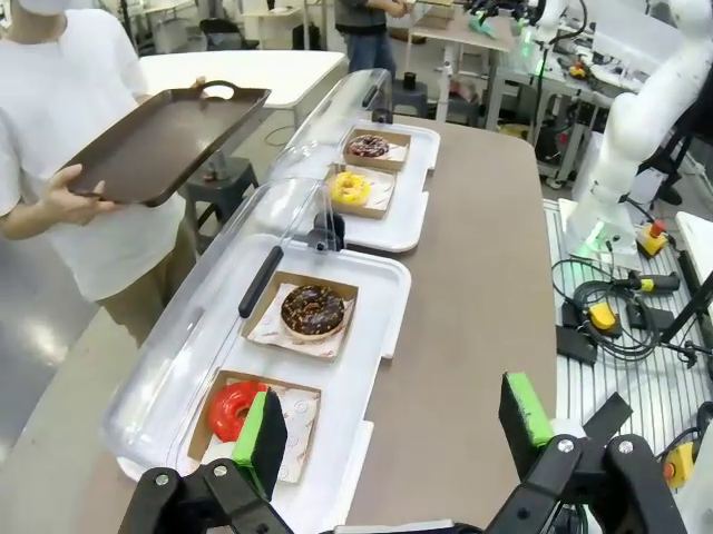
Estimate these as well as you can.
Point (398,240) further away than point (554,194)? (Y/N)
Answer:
N
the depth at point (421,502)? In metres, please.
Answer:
0.429 meters
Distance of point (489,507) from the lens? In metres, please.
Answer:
0.421 meters
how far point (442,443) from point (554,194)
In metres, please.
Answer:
2.388 meters
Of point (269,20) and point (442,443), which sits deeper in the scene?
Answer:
Point (269,20)
